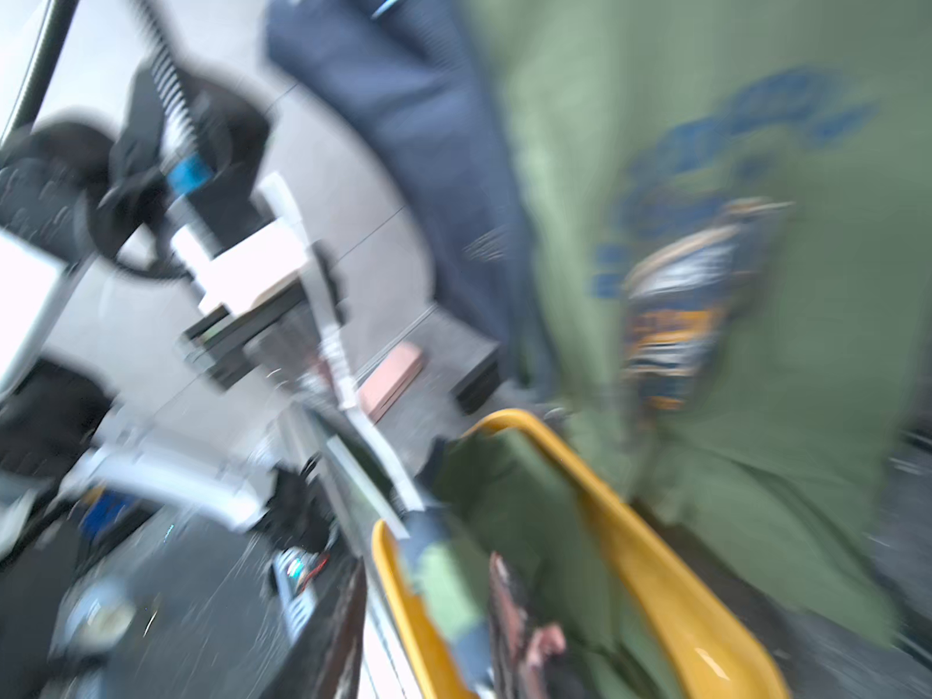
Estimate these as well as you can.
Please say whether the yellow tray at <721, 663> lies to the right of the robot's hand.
yes
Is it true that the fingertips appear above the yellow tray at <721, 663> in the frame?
Yes.
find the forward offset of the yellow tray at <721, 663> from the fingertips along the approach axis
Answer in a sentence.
Counting only the direction the gripper points, the yellow tray at <721, 663> is ahead of the jaw tips by 121 millimeters.
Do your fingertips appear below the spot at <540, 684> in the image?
No.
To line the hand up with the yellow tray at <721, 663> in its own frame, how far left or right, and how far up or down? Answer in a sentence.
The alignment correction needed for the yellow tray at <721, 663> in the gripper's own frame is 239 millimeters right and 273 millimeters down.
